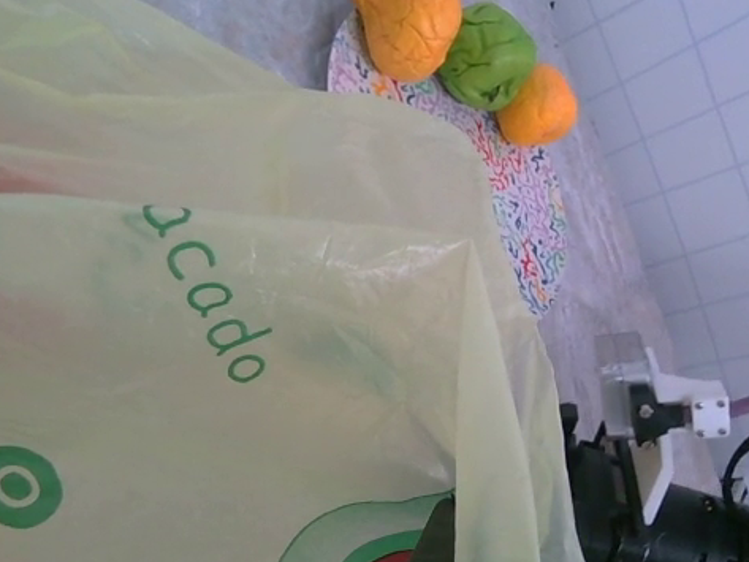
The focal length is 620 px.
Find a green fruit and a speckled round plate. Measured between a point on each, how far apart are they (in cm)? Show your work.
Green fruit: pixel (483, 72), depth ≈ 43.0 cm
Speckled round plate: pixel (521, 178), depth ≈ 52.1 cm
Difference in the image plane ≈ 6.4 cm
Depth difference = 52.1 − 43.0 = 9.1 cm
Distance = √(difference in the image plane² + depth difference²) = √(6.4² + 9.1²) = 11.1 cm
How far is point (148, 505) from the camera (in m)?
0.195
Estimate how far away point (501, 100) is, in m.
0.462
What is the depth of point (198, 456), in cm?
19.9
